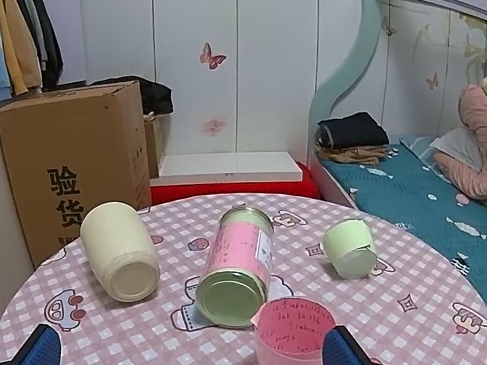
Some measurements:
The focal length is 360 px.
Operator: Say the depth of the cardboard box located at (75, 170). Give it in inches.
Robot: 43.4
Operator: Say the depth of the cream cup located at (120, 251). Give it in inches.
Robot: 13.9
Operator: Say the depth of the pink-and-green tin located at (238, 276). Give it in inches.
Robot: 12.2
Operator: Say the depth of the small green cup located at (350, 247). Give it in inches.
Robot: 14.3
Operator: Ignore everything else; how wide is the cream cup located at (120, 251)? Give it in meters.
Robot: 0.072
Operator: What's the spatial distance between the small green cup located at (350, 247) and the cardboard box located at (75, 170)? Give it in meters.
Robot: 0.942
